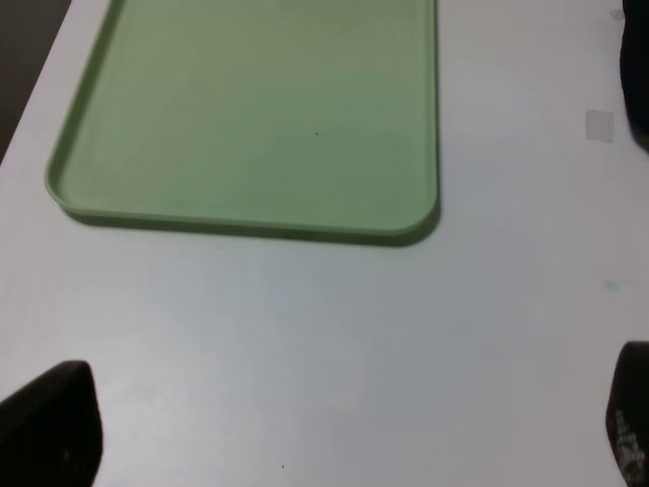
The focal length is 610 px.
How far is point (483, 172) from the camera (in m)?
0.449
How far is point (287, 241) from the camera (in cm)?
41.7
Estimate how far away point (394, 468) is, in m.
0.342
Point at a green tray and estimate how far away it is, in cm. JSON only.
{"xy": [265, 117], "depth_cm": 47.2}
